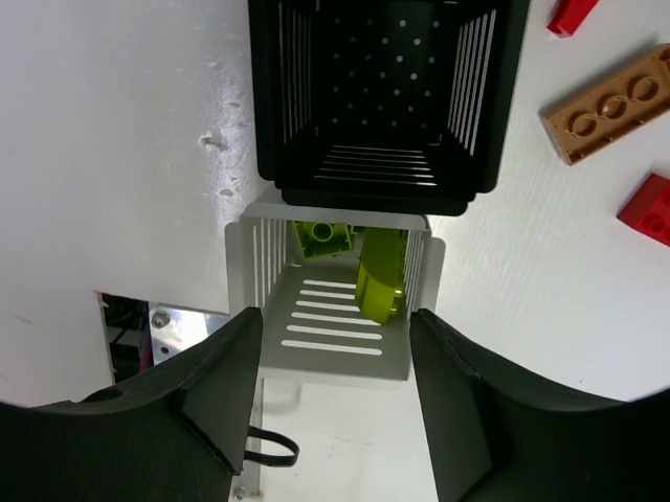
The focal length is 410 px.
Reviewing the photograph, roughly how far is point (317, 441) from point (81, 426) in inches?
13.41

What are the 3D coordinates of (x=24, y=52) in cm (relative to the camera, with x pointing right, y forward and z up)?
(-18.2, 23.4, 11.7)

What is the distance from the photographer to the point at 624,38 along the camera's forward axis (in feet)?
0.689

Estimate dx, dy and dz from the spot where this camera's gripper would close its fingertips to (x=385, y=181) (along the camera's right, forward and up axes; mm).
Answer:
(20, 17, 52)

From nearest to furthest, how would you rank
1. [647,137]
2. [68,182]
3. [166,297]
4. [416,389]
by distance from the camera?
[647,137] < [68,182] < [166,297] < [416,389]

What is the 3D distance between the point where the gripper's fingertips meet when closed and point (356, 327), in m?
0.075

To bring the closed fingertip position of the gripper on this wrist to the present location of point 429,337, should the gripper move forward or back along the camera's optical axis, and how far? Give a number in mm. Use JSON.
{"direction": "back", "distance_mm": 31}

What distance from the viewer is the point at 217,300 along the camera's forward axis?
29.5cm

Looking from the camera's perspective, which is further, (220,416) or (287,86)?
(287,86)

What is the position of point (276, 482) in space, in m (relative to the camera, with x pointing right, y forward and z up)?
(-0.061, 0.382, -0.212)

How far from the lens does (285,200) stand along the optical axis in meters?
0.154

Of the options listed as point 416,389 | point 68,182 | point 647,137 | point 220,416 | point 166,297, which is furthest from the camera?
point 416,389

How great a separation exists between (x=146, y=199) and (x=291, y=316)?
128 millimetres

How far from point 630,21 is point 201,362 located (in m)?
0.255

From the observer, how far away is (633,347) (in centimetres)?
28.7

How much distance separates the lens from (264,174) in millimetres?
150

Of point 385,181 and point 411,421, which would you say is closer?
point 385,181

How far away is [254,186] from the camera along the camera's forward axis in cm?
25.6

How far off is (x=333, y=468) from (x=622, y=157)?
327 millimetres

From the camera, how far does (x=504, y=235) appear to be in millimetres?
261

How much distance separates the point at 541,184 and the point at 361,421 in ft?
0.748

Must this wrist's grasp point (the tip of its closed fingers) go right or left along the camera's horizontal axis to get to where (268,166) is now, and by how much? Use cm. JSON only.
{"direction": "left", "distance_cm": 2.4}

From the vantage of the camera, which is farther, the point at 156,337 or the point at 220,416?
the point at 156,337

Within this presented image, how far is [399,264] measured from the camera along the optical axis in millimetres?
220

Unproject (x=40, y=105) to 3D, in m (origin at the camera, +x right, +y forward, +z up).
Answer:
(-0.183, 0.246, 0.091)

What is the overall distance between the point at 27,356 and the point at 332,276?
0.883ft

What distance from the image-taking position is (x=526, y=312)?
28.3cm
